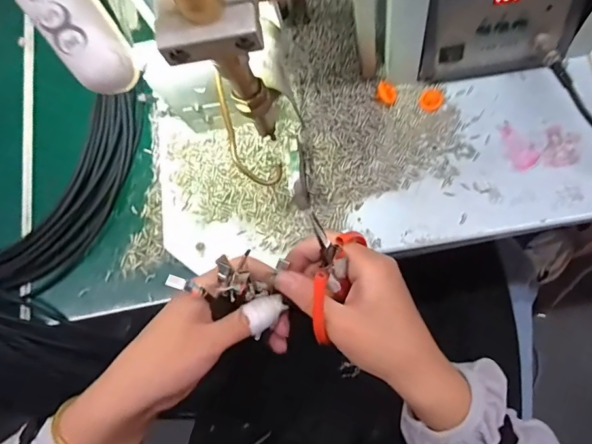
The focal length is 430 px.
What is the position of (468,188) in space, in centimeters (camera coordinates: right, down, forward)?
(14.6, -2.8, 34.4)

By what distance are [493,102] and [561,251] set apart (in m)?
0.688

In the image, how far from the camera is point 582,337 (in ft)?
3.578

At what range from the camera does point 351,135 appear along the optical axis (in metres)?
0.368

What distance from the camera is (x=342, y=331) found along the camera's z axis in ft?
0.884

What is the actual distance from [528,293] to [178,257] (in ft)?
1.532

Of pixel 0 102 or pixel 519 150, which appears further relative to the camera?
pixel 0 102

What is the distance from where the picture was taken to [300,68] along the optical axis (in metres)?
0.398

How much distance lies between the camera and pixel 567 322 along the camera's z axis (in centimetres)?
114.7

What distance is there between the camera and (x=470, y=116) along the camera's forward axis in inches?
14.21

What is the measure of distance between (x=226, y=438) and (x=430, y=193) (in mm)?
373

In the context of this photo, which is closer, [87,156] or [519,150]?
[519,150]

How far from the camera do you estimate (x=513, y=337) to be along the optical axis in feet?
1.717

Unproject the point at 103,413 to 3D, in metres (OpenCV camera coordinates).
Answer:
(-0.113, 0.116, 0.287)

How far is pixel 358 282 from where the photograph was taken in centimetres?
27.0

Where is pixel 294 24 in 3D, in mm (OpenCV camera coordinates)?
(1, -186, 409)

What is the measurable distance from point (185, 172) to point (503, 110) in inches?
11.21

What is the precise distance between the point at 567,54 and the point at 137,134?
0.397 metres

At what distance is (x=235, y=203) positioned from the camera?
380 millimetres

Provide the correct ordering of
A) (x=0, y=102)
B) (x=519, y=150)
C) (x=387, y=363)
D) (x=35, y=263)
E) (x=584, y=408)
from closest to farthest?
(x=387, y=363), (x=519, y=150), (x=35, y=263), (x=0, y=102), (x=584, y=408)

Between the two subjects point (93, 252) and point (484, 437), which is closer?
point (484, 437)

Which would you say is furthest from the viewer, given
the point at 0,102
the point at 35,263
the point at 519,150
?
the point at 0,102

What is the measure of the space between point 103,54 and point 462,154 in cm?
27.7
